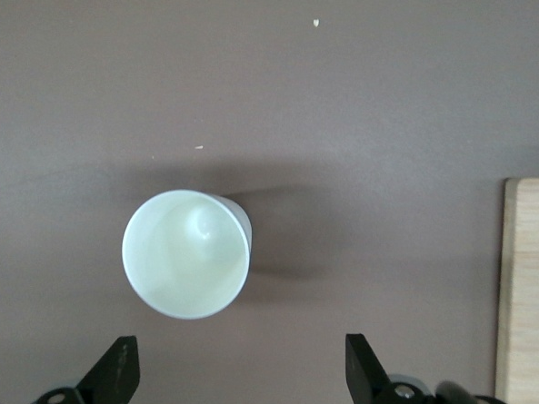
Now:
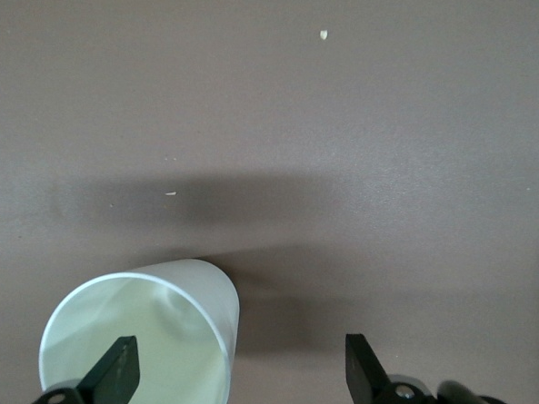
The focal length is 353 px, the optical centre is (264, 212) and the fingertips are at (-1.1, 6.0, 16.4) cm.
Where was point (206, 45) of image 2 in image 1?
[225, 32]
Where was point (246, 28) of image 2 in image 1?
[255, 17]
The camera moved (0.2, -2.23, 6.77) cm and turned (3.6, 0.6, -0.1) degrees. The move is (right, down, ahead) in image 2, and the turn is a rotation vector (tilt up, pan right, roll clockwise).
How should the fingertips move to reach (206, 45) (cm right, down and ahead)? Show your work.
Match in image 1: (225, 32)
Lens distortion: small
With the camera's turn undone = (225, 32) rotated by (-3.6, -0.6, 0.1) degrees = (223, 59)
Shift in x = 223 - 206 = 17 px
Pixels from centre = 223 - 264 = -41 px
Depth = (focal length * move right - pixels from centre * move ahead) / shift = (353 * 0.2 - (-41) * 6.77) / 17 = (70.6 - (-277.57)) / 17 = 348.17 / 17 = 20.5 cm
Right of the camera = (x - centre x) * depth / focal length = (206 - 264) * 20.5 / 353 = -3.4 cm
Down from the camera = (y - centre y) * depth / focal length = (45 - 212) * 20.5 / 353 = -9.7 cm
Offset = (right, down, depth) - fingertips = (-3.4, -9.7, 20.5) - (-1.1, 6.0, 16.4) = (-2.3, -15.7, 4.1) cm
Between the fingers? no
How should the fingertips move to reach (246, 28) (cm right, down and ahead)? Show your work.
Match in image 1: (255, 17)
Lens distortion: small, but the point shifts too little to triangulate reliably
Depth by eye ~ 20.2 cm
Right of the camera = (x - centre x) * depth / focal length = (246 - 264) * 20.2 / 353 = -1.0 cm
Down from the camera = (y - centre y) * depth / focal length = (28 - 212) * 20.2 / 353 = -10.5 cm
Offset = (right, down, depth) - fingertips = (-1.0, -10.5, 20.2) - (-1.1, 6.0, 16.4) = (0.1, -16.5, 3.8) cm
Between the fingers? no
